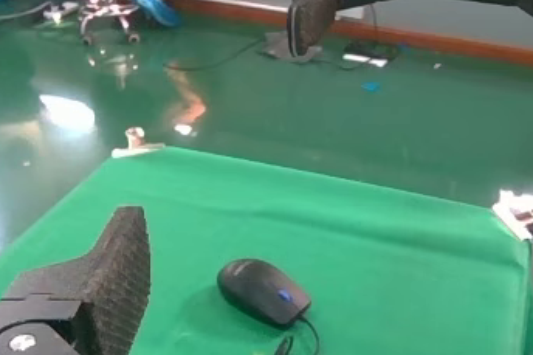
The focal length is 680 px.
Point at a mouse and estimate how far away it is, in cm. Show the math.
Location: (257, 289)
Endpoints: (225, 266), (300, 316)
Apparent size = √((300 − 225)² + (316 − 266)²) = 90 px
Real size ≈ 9.7 cm
Depth = focal length × real size / apparent size = 680 × 9.7 / 90 = 73.3 cm
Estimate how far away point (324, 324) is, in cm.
70.3
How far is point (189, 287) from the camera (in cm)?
73.9
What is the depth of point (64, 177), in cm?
218.3
